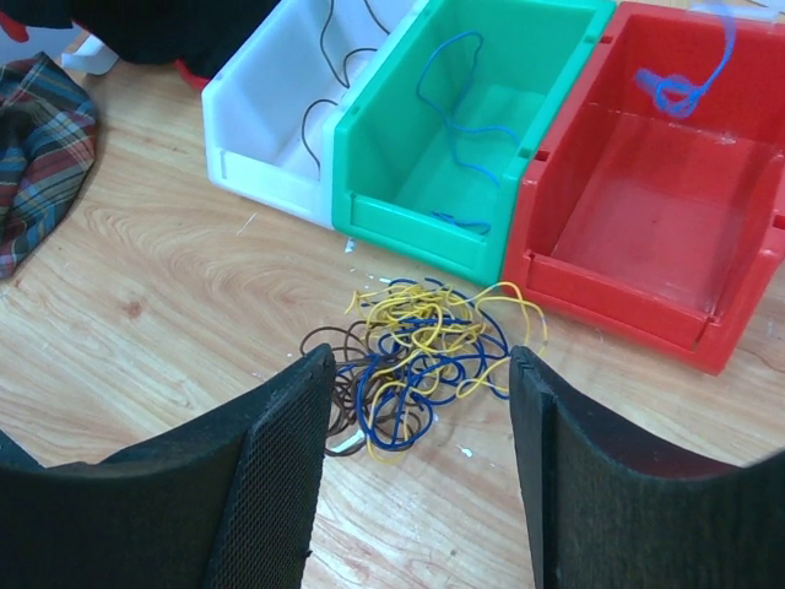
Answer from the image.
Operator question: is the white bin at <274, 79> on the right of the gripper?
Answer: no
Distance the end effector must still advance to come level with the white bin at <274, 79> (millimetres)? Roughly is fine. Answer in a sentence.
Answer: The approach depth from the fingertips to the white bin at <274, 79> is about 299mm.
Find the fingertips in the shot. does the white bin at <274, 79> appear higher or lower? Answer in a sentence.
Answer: In the shot, the white bin at <274, 79> appears higher than the fingertips.
